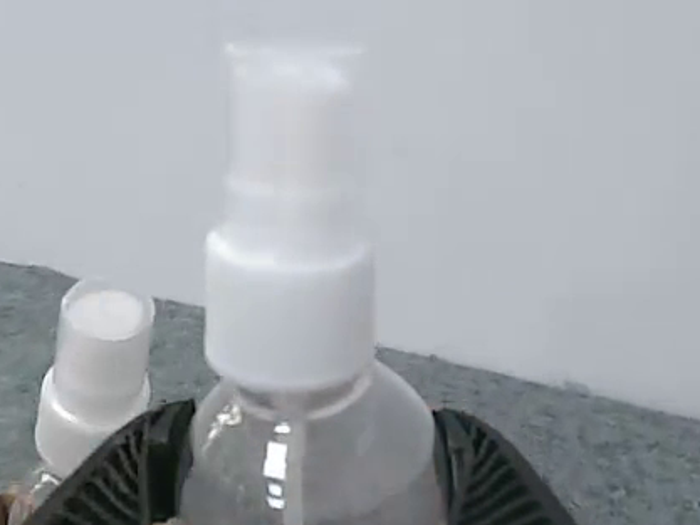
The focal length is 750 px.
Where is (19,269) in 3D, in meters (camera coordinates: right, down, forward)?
(-0.194, 0.004, 0.444)

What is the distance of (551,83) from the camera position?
30.6 centimetres

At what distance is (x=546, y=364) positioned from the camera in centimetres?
35.4

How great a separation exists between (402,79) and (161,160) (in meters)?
0.135

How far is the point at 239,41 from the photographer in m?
0.344

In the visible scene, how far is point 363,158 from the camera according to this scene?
344 mm

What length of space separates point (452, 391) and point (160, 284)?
0.175m

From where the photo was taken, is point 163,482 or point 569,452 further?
point 569,452

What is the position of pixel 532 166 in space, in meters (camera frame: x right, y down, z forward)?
(0.077, -0.040, 0.320)

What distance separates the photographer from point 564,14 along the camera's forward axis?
0.295 metres

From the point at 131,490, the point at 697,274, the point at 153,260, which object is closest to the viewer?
the point at 131,490

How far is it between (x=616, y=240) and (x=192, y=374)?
0.205 metres

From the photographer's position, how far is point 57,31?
36.8 cm

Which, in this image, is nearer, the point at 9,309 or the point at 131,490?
the point at 131,490

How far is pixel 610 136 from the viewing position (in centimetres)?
30.6

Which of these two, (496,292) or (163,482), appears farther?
(496,292)

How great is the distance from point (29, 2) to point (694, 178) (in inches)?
12.23

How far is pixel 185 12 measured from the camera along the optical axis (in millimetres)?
346

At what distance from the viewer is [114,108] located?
0.379m

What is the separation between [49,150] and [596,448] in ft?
1.013

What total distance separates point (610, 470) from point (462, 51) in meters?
0.183

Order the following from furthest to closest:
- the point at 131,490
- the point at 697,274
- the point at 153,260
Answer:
the point at 153,260
the point at 697,274
the point at 131,490

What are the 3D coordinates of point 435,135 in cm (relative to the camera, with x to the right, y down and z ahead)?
(3.7, -5.6, 33.1)
